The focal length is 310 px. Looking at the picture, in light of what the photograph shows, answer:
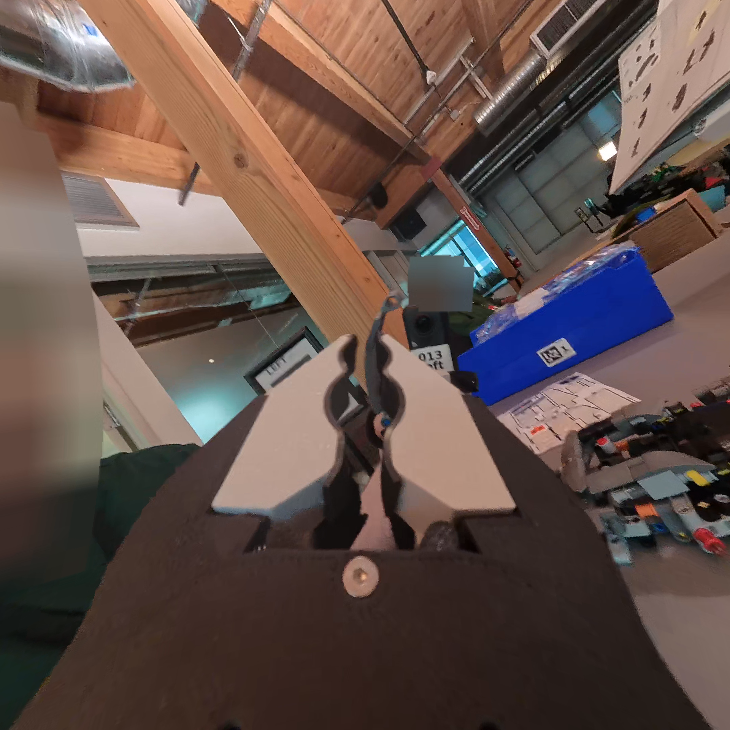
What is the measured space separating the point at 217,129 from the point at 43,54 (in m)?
0.940

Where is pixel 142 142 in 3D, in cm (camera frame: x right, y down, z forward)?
(-168.9, -168.3, 231.9)

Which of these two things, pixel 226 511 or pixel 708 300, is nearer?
pixel 226 511

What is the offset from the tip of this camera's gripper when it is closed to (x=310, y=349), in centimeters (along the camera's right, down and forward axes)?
(-16.5, -3.3, 77.6)

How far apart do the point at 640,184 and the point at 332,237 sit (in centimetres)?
573.3

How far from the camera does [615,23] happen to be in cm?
377.3

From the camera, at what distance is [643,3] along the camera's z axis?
11.962 feet

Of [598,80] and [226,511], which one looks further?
[598,80]

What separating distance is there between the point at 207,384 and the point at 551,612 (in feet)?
6.917

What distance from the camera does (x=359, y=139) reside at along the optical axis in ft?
12.557

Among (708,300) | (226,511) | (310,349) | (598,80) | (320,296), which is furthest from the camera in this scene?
(598,80)

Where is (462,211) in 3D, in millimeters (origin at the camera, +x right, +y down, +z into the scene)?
(1483, -2318, 4639)

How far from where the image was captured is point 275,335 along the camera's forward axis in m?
2.487

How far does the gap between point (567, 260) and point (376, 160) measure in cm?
315.6

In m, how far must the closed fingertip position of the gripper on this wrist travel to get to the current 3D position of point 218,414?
1.955

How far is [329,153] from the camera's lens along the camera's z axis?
3742 mm

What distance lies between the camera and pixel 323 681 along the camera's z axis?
0.039 meters

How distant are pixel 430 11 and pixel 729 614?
14.813 feet

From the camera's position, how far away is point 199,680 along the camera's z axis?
0.129 ft

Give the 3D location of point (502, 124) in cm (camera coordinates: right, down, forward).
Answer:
(205.4, -359.0, 456.5)

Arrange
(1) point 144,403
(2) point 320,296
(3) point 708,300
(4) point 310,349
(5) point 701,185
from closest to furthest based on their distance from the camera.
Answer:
(3) point 708,300 → (2) point 320,296 → (4) point 310,349 → (1) point 144,403 → (5) point 701,185

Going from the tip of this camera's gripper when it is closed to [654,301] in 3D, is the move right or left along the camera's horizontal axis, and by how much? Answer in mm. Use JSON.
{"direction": "right", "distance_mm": 364}

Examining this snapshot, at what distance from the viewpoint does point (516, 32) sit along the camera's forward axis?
3545 mm

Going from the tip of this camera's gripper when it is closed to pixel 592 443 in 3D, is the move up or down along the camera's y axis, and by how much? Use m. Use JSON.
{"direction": "down", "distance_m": 0.073}

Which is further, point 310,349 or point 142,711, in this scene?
point 310,349

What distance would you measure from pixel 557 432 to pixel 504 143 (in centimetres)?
608.7

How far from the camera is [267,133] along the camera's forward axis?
0.871 metres
